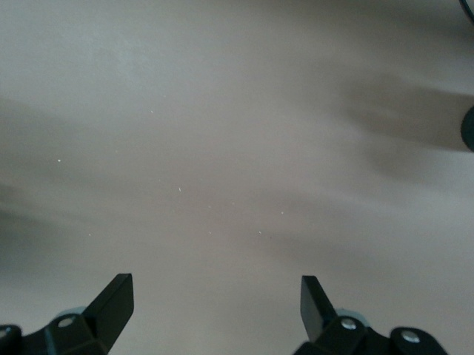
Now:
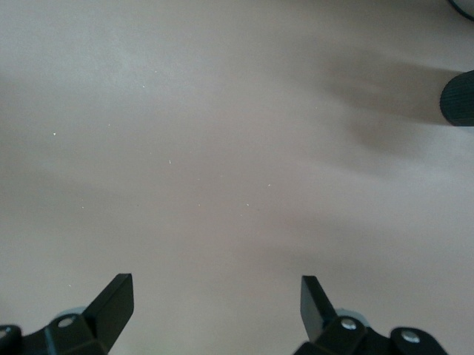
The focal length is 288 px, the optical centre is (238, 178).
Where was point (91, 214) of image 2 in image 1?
[98, 241]
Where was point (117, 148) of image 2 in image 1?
[124, 174]
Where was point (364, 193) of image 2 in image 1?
[379, 220]
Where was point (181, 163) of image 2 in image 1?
[191, 190]
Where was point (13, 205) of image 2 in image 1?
[18, 232]
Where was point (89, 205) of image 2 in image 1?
[97, 232]
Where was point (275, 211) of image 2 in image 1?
[288, 239]
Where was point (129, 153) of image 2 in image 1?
[137, 180]
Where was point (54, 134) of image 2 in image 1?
[59, 160]
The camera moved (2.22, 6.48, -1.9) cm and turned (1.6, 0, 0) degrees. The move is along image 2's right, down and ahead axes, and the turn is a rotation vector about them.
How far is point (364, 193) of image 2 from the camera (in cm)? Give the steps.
Match in image 1: (379, 220)
Lens distortion: small
Without the rotation = (379, 220) rotated by (-1.6, 0, 0) degrees = (380, 228)
Shift in y = 228 - 193 = 35 px
Pixels from centre = 228 - 178 = 50 px
Depth = (focal length × move down - pixels from centre × move ahead) / shift = (288 × 6.48 - 50 × (-1.9)) / 35 = (1866.24 - (-95)) / 35 = 1961.24 / 35 = 56.0 cm
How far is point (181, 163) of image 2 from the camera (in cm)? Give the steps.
Match in image 1: (191, 190)
Lens distortion: small
Without the rotation = (191, 190) rotated by (-1.6, 0, 0) degrees = (191, 198)
Shift in y = 198 - 163 = 35 px
Pixels from centre = 198 - 178 = 20 px
Depth = (focal length × move down - pixels from centre × move ahead) / shift = (288 × 6.48 - 20 × (-1.9)) / 35 = (1866.24 - (-38)) / 35 = 1904.24 / 35 = 54.4 cm
